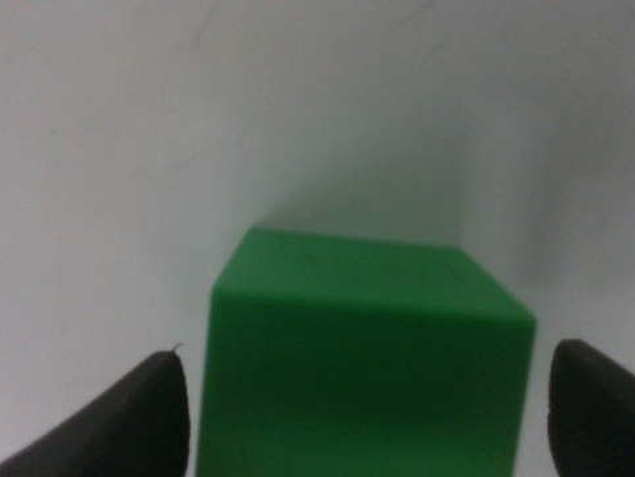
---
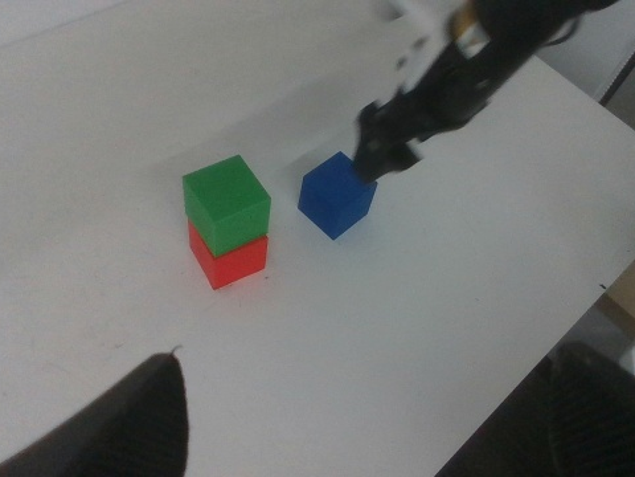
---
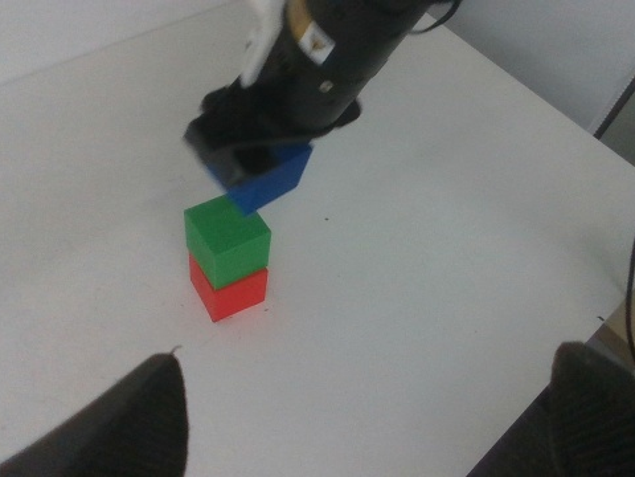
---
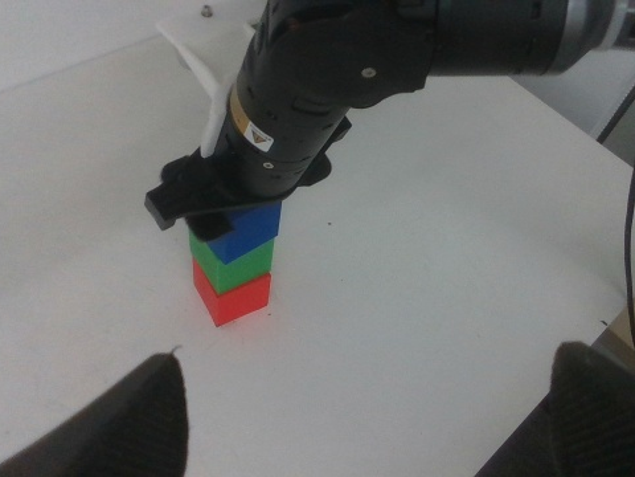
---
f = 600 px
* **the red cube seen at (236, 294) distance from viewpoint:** 49.8 centimeters.
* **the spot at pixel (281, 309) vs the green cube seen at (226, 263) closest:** The green cube seen at (226, 263).
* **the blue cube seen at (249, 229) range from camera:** 43.4 centimeters.
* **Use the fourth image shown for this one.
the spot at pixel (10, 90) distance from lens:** 67.2 centimeters.
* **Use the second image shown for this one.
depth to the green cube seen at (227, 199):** 45.2 centimeters.
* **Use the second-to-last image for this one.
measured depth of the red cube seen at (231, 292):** 50.3 centimeters.
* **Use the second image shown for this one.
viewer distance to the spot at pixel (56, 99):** 62.8 centimeters.
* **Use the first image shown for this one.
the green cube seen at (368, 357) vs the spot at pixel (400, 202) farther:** The spot at pixel (400, 202).
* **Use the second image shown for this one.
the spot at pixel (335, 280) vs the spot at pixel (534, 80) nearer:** The spot at pixel (335, 280).
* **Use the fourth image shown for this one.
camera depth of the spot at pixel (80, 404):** 47.9 centimeters.
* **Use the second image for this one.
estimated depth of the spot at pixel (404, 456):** 46.5 centimeters.
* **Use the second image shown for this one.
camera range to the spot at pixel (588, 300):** 55.7 centimeters.
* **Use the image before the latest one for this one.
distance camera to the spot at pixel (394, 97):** 72.3 centimeters.
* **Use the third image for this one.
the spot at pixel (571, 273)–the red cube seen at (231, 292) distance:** 34.2 centimeters.
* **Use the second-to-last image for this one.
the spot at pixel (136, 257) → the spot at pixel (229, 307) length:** 10.7 centimeters.
